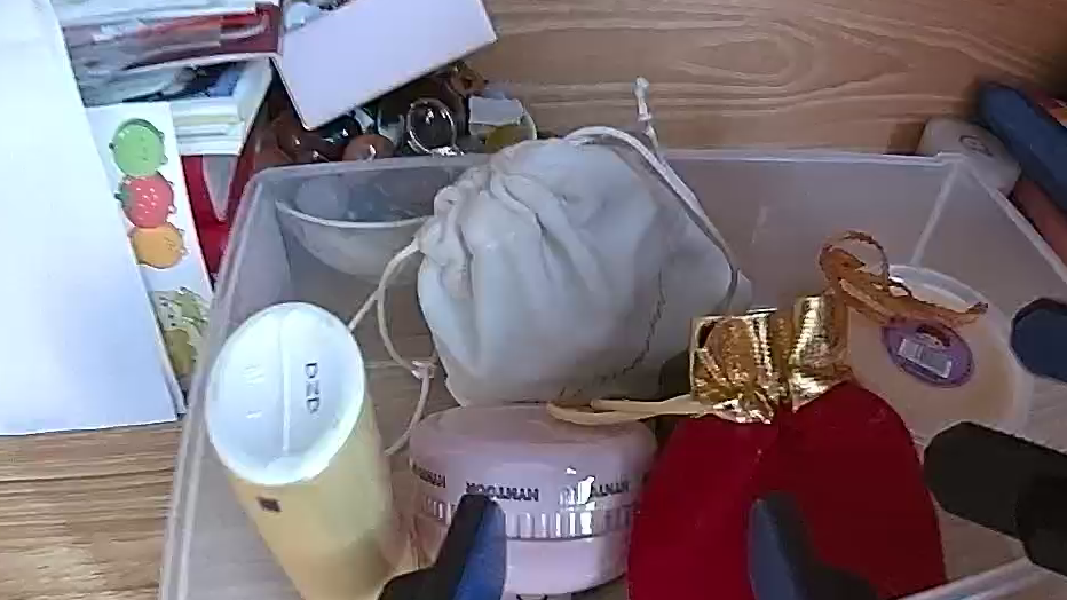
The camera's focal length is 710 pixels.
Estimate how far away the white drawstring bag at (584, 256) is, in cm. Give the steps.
Actual size ≈ 8.7 cm
Edges: (447, 387), (673, 172)
Size in pixels = √((673 − 447)² + (387 − 172)²) = 312 px
Distance from the camera = focal length × actual size / size in pixels = 710 × 8.7 / 312 = 19.8 cm
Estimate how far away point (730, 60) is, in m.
0.319
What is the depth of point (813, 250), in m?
0.256
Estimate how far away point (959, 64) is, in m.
0.355
